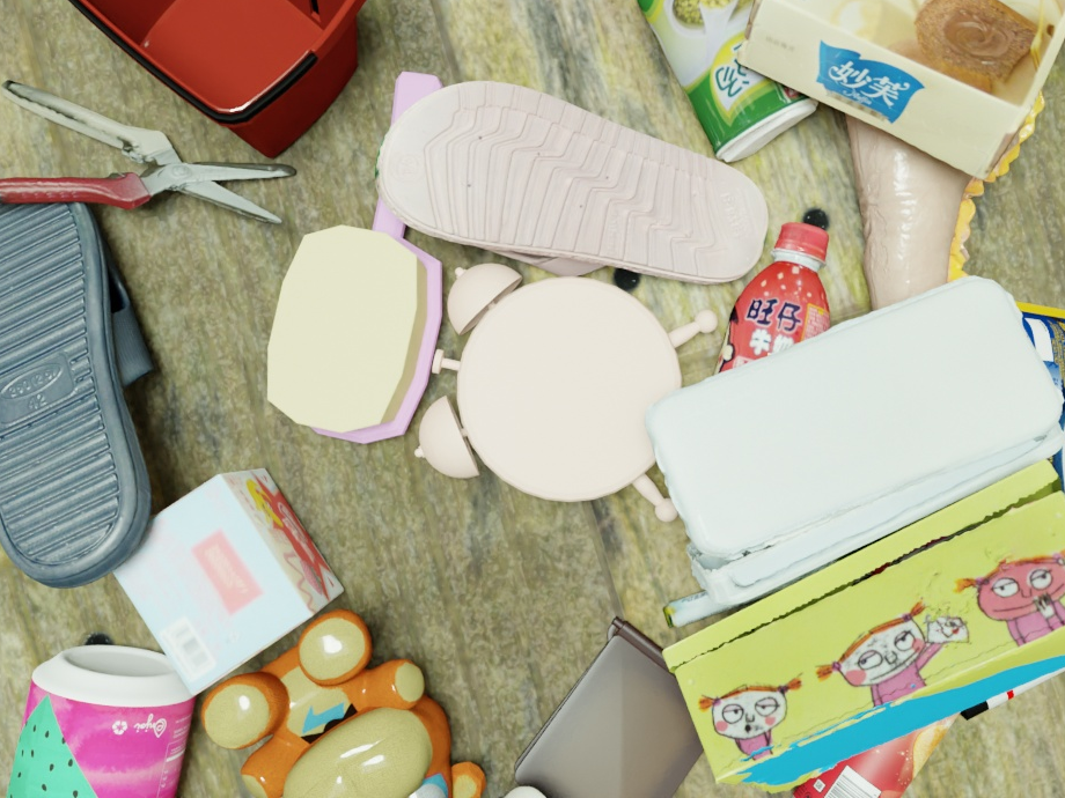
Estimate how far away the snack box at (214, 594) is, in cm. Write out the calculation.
Edges: (146, 627), (301, 523)
Physical span across the line of sight ≈ 10.6 cm
Span in pixels = √((301 − 146)² + (627 − 523)²) = 187 px
Focal length ≈ 1060 px
Depth = focal length × physical span / span in pixels = 1060 × 10.6 / 187 = 60.1 cm
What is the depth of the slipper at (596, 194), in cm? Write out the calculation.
Edges: (385, 135), (764, 246)
Physical span across the line of sight ≈ 23.7 cm
Span in pixels = √((764 − 385)² + (246 − 135)²) = 395 px
Depth = focal length × physical span / span in pixels = 1060 × 23.7 / 395 = 63.6 cm
